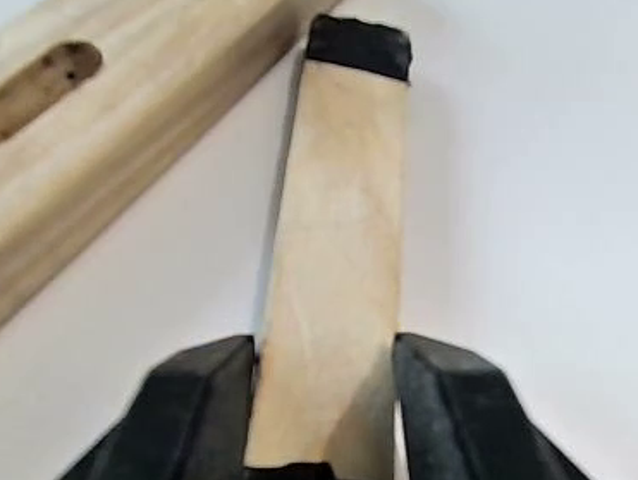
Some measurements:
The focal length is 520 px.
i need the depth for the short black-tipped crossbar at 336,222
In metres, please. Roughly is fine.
0.11
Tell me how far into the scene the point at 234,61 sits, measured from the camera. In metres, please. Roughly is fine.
0.13
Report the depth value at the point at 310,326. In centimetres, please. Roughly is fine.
10
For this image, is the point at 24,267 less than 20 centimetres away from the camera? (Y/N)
Y
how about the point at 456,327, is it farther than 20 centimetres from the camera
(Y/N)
N
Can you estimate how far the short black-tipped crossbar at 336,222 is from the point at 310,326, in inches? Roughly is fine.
1
